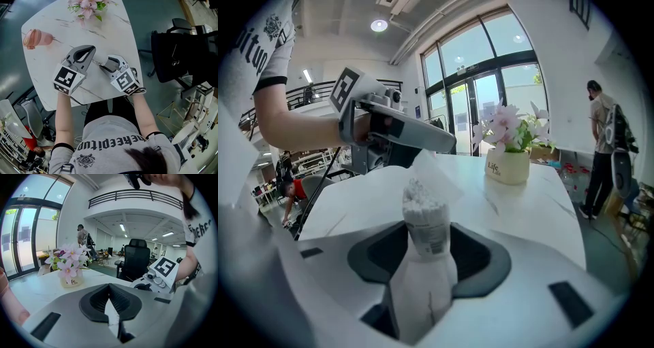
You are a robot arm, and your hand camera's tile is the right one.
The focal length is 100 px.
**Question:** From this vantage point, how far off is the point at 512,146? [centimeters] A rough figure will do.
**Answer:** 18

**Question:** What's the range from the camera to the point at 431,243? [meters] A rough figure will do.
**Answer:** 0.09

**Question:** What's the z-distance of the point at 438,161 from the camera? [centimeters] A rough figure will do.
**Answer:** 53

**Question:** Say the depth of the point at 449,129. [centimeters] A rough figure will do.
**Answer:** 311

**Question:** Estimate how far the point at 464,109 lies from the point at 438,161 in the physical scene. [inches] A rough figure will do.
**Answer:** 113

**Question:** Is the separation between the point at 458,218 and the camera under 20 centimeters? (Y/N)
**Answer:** Y.

